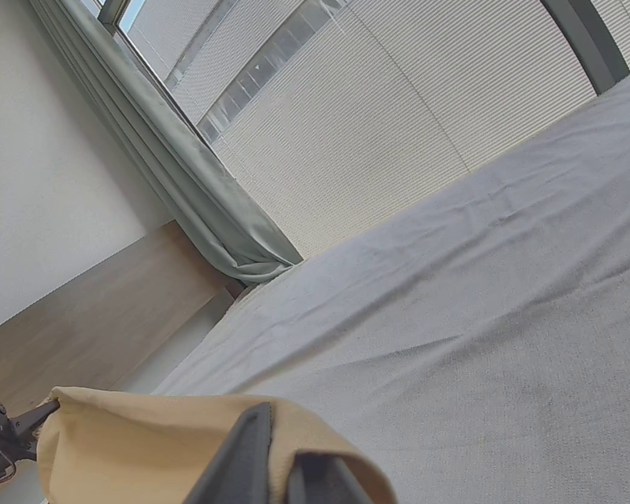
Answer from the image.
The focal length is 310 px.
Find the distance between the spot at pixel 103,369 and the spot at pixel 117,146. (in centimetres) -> about 108.0 centimetres
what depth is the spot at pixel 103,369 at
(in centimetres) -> about 85.9 centimetres
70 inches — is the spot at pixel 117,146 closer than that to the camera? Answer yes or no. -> yes
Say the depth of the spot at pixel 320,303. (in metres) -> about 0.741 metres
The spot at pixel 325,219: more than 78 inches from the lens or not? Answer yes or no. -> no
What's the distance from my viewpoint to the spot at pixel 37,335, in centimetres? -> about 74.3 centimetres
